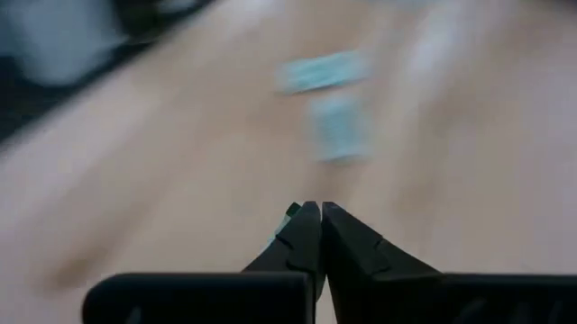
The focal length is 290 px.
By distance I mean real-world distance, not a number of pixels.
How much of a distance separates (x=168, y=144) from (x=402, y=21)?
0.907ft

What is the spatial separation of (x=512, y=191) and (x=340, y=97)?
139 mm

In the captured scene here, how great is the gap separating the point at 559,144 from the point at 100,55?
371mm

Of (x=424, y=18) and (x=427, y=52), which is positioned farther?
(x=424, y=18)

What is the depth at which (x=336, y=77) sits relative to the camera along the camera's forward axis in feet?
0.784

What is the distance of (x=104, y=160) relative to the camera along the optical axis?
0.565 feet

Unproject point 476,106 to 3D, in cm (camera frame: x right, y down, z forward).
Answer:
(16.1, -4.9, 24.8)

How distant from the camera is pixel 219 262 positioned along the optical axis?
148 millimetres

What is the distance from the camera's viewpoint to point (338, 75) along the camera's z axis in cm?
24.1

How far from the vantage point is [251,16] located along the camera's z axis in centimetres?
27.7

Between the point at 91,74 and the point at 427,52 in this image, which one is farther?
the point at 427,52

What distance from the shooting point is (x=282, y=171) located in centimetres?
18.5

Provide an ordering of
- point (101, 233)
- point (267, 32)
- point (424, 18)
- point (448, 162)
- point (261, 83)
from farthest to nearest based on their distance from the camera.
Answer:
point (424, 18), point (267, 32), point (261, 83), point (448, 162), point (101, 233)

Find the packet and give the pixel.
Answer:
(290, 211)

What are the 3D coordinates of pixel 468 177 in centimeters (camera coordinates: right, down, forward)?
(12.5, 1.0, 20.2)

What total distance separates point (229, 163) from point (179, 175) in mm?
30

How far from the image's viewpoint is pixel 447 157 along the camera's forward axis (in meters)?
0.210

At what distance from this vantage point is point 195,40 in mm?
246
